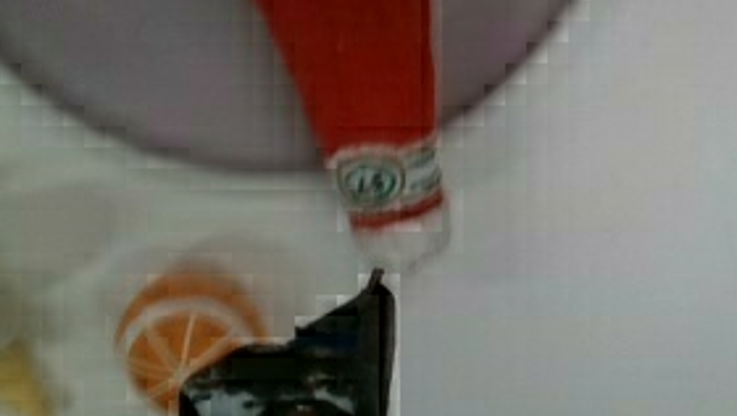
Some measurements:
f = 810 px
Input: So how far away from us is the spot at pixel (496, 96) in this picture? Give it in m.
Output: 0.292 metres
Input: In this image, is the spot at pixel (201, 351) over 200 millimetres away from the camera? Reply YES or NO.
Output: YES
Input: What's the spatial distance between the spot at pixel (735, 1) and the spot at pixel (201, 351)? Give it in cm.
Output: 23.1 centimetres
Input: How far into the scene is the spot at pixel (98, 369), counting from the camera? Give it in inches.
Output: 12.0 inches
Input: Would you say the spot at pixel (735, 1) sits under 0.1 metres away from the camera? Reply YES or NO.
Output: NO
